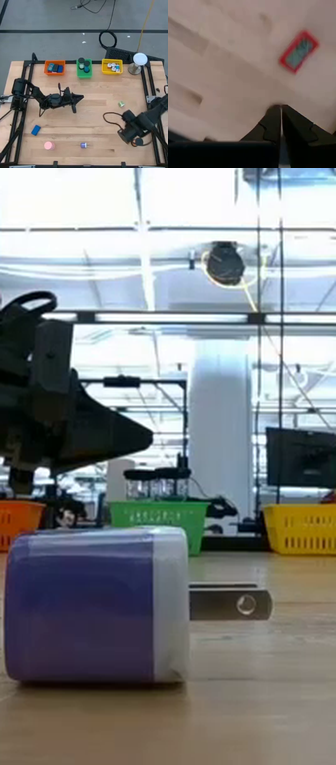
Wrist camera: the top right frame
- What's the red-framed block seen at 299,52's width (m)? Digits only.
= 0.034
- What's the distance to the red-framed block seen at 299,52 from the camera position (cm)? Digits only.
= 23.5
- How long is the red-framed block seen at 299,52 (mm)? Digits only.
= 65
